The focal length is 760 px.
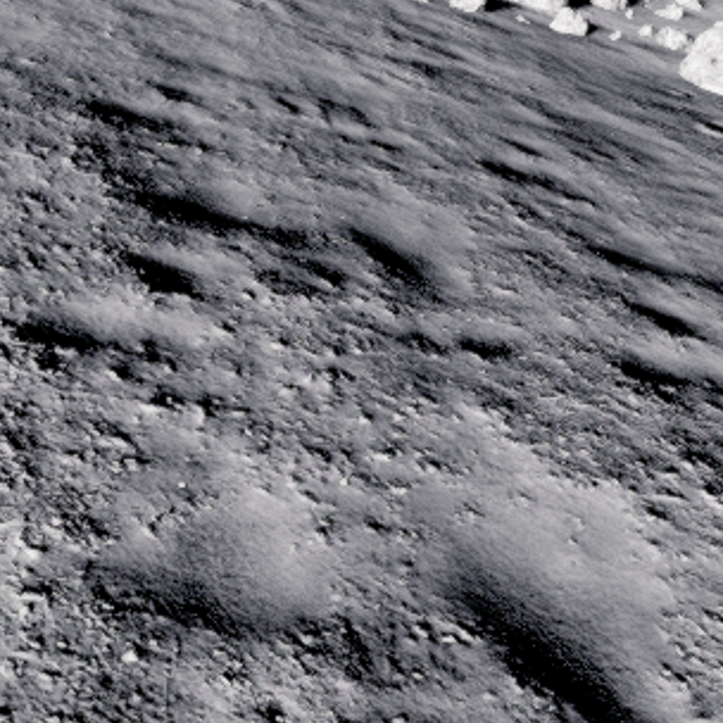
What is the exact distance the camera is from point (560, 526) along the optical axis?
4.08 m

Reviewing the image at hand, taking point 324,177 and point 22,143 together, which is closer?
point 22,143

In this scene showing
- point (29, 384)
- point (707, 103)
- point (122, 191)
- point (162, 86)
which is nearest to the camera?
point (29, 384)

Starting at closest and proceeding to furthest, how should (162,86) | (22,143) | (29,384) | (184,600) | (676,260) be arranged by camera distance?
1. (184,600)
2. (29,384)
3. (22,143)
4. (676,260)
5. (162,86)

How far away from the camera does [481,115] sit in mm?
10847

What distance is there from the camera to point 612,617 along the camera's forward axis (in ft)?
11.7

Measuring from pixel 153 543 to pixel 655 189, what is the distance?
26.7 ft

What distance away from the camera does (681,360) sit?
6.01 metres

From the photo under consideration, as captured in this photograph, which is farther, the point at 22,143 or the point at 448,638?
the point at 22,143

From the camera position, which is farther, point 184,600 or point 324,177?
point 324,177

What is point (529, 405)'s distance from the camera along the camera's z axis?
5084 mm

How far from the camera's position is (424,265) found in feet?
21.8

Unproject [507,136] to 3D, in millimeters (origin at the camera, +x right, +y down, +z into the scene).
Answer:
(1909, -2747, 10252)

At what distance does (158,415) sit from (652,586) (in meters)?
2.87

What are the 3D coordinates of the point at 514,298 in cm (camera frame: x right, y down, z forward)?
(129, -48, 642)

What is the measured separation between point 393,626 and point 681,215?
7288mm

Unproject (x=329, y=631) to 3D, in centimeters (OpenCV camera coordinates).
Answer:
(-14, 121, 326)

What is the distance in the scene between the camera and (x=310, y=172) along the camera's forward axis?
7.95 meters

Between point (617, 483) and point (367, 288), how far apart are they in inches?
100

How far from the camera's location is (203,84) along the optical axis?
31.5 feet

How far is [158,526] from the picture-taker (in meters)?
3.66

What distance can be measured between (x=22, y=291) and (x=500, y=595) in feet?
11.9

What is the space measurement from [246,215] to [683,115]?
30.7 ft
